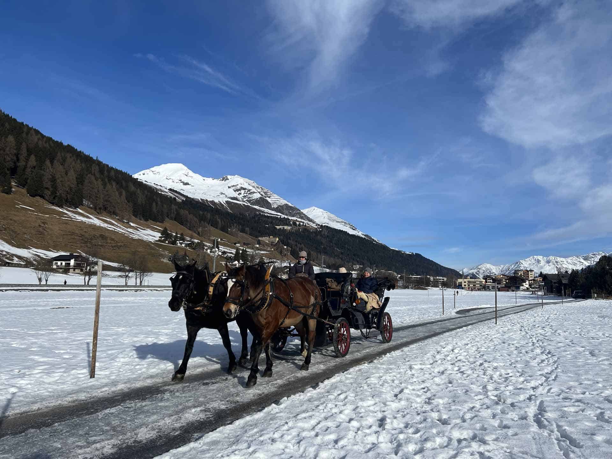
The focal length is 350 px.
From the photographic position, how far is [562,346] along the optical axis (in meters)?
11.5

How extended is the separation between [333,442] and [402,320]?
1910 centimetres

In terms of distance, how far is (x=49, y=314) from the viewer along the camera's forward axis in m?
18.9

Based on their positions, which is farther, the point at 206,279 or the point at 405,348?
the point at 405,348

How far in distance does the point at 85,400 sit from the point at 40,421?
99 cm

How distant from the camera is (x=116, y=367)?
806 centimetres

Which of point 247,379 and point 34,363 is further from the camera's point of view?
point 34,363

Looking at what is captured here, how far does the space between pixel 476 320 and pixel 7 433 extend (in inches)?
934

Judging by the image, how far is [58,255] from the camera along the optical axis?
74438 mm

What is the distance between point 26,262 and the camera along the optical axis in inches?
2537

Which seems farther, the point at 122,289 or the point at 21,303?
the point at 122,289

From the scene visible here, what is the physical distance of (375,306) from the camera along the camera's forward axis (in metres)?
11.6

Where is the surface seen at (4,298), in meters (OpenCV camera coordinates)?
(-24.33, 5.55, 28.30)

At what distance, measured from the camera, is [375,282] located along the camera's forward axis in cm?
1192

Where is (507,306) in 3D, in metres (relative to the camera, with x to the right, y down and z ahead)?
(26.59, 10.13, 46.31)

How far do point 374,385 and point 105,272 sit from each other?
72.7 m

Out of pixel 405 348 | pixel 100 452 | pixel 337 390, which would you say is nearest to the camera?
pixel 100 452

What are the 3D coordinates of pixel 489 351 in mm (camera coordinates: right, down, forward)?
(5572, 3704, 10648)

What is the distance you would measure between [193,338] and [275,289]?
197cm

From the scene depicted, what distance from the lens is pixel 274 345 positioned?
32.3ft

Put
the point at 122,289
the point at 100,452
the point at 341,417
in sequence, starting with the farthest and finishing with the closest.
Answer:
the point at 122,289
the point at 341,417
the point at 100,452

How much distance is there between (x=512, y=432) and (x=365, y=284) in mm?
7335

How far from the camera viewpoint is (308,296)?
8445 millimetres
